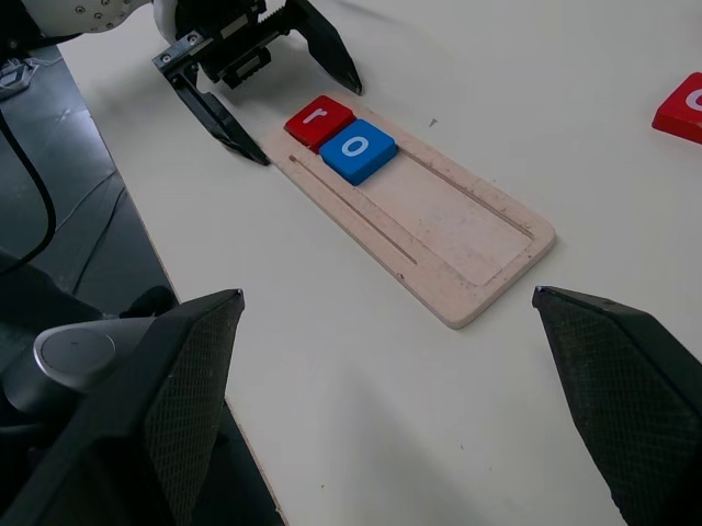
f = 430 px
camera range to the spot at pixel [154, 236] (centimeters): 26.2
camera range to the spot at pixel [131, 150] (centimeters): 31.7
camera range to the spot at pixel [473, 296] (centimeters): 19.0
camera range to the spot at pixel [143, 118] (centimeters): 33.4
